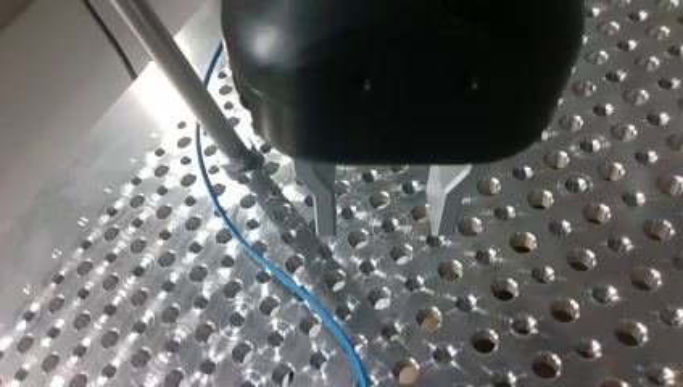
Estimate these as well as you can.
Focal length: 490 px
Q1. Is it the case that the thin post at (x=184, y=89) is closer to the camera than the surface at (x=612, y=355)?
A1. no

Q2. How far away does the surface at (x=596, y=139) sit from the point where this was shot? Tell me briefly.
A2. Maybe 19.5 cm.

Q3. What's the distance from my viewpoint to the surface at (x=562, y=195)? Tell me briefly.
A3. Its depth is about 18.6 cm.

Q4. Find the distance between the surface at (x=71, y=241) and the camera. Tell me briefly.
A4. Maybe 24.6 cm.

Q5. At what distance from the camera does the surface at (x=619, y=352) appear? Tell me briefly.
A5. Depth: 15.2 cm.

